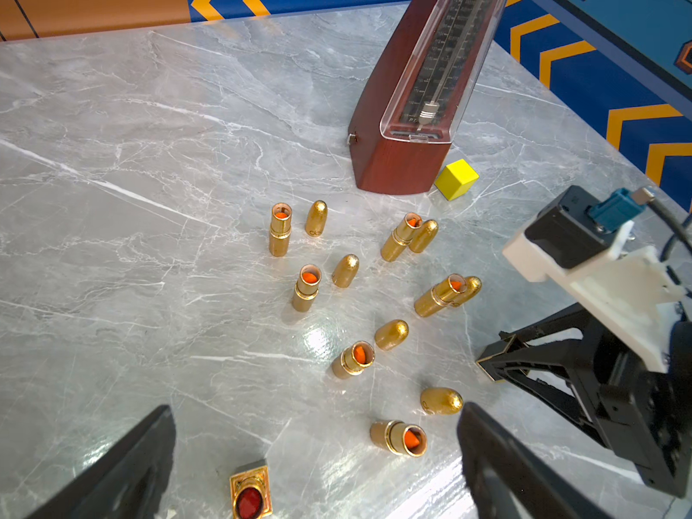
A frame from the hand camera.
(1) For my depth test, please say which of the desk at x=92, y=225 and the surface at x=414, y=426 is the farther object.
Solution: the desk at x=92, y=225
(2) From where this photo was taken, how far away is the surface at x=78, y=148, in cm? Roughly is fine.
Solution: about 27 cm
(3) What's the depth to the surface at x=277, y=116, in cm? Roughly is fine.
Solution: about 36 cm
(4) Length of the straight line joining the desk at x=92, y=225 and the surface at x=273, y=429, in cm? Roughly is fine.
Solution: about 23 cm
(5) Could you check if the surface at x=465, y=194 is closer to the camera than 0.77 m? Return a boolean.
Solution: true
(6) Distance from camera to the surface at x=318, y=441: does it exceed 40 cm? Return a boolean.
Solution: false
